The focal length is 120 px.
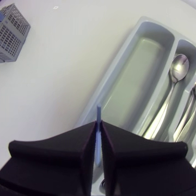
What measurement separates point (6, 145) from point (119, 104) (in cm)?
31.8

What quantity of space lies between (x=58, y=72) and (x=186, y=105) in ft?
0.959

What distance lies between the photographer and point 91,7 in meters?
0.307

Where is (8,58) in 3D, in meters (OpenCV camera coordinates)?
(-0.266, -0.112, 0.282)

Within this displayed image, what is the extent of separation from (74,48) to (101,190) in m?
0.312

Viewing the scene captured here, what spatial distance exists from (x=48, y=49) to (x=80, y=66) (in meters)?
0.113

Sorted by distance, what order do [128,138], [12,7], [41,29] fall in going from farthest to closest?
[41,29] > [12,7] > [128,138]

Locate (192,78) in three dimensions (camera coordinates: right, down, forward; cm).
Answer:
(18.0, -3.6, 18.4)

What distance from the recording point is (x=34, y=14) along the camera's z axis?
0.346 metres

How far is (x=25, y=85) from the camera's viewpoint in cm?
27.9

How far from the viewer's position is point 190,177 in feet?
0.092

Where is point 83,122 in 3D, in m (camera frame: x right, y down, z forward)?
(-0.023, 0.040, 0.198)

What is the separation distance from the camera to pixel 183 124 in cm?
20.5

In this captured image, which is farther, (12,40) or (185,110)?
(12,40)

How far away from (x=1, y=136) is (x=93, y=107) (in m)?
0.293

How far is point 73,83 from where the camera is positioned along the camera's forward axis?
0.853ft

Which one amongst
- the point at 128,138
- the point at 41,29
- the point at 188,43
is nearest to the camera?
the point at 128,138

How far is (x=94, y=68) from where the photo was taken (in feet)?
0.853

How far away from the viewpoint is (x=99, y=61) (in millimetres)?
262

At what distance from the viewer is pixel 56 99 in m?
0.258

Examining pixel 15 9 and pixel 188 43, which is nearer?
pixel 188 43

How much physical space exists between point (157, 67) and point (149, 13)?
18.7 centimetres

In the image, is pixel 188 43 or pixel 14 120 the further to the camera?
pixel 14 120
